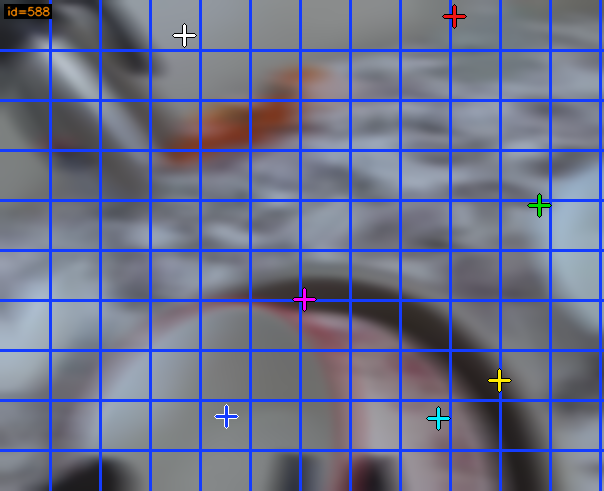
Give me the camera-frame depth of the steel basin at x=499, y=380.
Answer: 13.6 cm
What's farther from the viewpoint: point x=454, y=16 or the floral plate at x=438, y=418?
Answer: point x=454, y=16
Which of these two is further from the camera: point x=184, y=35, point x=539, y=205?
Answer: point x=184, y=35
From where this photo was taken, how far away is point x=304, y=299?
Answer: 20.0 cm
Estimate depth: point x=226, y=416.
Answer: 17.7 cm
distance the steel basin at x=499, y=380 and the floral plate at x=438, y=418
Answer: 2.8 cm
